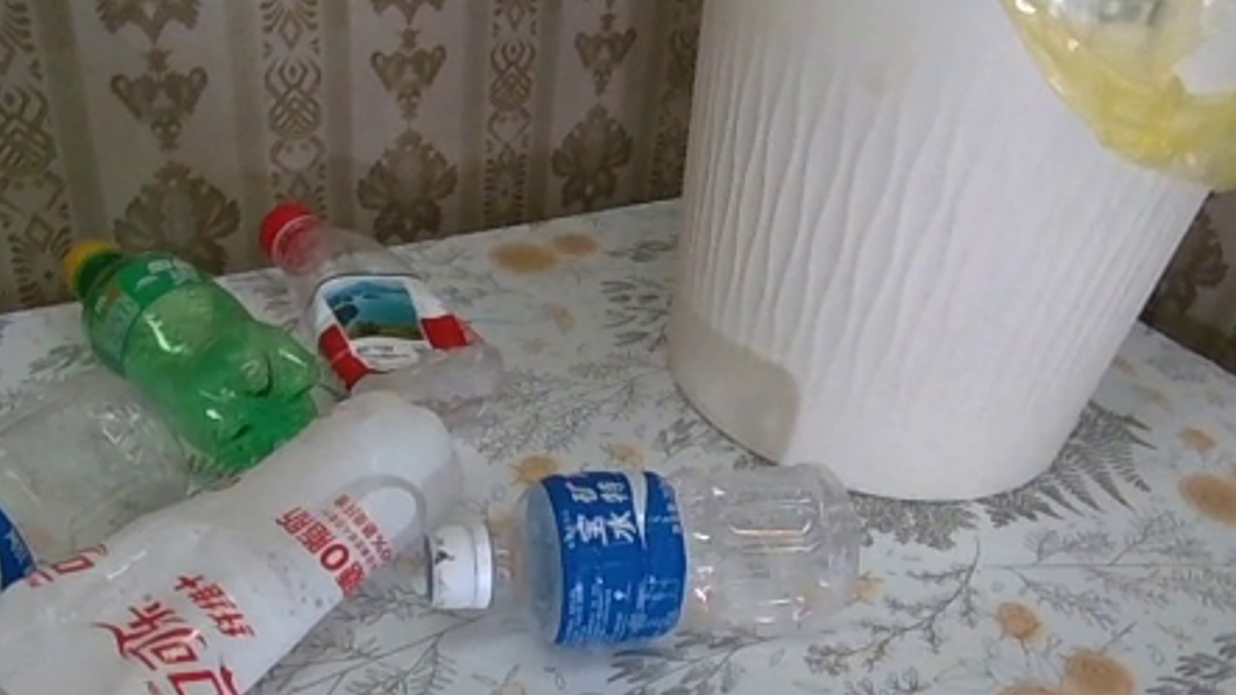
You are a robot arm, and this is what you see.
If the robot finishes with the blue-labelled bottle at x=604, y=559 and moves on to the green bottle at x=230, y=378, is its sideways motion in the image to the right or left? left
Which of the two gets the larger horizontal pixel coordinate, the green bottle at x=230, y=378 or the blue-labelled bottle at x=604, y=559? the blue-labelled bottle
